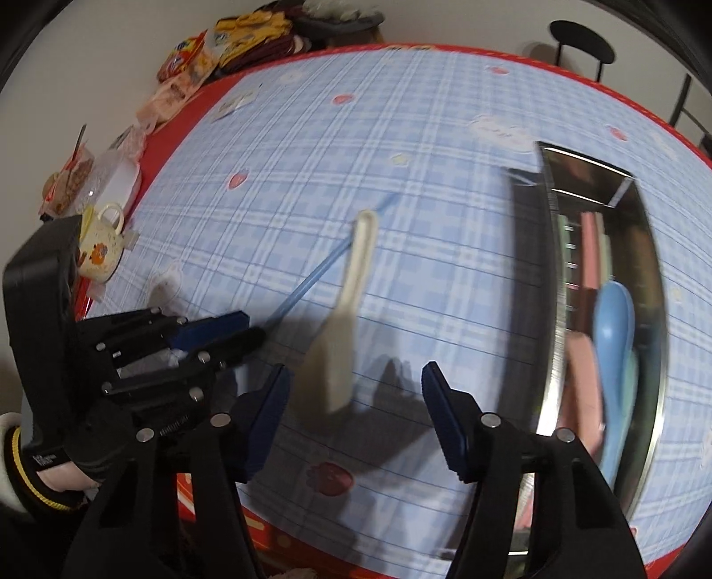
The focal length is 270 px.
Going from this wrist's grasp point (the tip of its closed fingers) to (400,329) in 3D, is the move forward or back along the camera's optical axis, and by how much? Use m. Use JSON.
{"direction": "forward", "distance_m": 0.035}

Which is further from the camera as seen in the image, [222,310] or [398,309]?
[222,310]

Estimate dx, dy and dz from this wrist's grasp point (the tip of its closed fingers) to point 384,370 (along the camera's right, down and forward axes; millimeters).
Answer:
(17, 8, 29)

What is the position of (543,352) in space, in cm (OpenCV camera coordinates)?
(11.4, 3.4, 13.4)

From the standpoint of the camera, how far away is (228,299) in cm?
20.6

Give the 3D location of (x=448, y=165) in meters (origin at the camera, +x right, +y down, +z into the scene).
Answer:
(0.078, -0.108, 0.199)

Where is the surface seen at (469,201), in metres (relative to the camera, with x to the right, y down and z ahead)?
(0.085, -0.070, 0.182)

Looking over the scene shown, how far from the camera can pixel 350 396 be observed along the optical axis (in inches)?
6.19

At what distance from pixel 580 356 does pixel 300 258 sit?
0.652 ft

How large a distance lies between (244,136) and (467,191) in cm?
28.9

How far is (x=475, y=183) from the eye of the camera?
18.7cm

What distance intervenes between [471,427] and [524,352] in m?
0.09

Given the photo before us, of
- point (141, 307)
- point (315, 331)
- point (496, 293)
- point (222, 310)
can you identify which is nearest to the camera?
point (496, 293)

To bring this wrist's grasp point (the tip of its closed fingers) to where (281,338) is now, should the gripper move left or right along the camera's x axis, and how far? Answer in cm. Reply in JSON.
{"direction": "left", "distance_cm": 5.2}

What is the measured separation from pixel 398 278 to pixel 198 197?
0.844ft

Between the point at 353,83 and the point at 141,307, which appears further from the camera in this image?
the point at 353,83

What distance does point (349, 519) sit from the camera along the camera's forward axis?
0.13 m

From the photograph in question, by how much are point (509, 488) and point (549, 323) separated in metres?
0.11

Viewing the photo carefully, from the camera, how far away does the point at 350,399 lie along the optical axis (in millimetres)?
157

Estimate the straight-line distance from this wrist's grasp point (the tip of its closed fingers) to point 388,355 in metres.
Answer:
0.04

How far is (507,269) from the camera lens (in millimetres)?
159

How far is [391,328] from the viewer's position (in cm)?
16.6

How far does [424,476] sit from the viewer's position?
0.13m

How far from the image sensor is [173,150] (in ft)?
1.19

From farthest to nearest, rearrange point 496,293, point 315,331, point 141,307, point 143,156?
point 143,156
point 141,307
point 315,331
point 496,293

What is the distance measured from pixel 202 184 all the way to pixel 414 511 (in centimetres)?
38.1

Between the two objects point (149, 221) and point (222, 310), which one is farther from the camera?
point (149, 221)
